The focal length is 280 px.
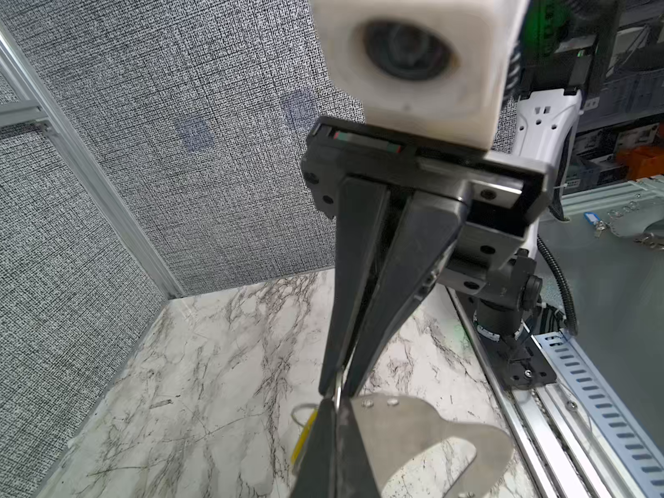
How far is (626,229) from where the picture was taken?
555 millimetres

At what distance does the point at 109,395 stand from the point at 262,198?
493 mm

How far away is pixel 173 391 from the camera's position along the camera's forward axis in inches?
20.46

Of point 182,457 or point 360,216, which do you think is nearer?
point 360,216

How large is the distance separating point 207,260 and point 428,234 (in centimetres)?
78.2

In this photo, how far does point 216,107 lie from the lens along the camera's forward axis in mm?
576

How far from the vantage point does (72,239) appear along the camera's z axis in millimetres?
597

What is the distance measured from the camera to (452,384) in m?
0.406

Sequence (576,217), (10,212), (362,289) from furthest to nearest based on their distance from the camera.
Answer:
(576,217) → (10,212) → (362,289)

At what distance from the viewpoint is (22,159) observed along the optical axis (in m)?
0.535

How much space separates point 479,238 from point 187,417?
1.769 feet

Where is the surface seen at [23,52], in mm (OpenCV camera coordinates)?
(-581, -345, 535)

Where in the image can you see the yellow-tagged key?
(305, 434)

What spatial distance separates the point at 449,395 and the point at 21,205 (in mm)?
805

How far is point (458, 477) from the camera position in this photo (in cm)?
31.8

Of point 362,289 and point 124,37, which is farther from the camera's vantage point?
point 124,37

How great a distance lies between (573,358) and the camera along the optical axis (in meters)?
0.393

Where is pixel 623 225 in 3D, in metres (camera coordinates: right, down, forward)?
(0.592, -0.045, 0.566)
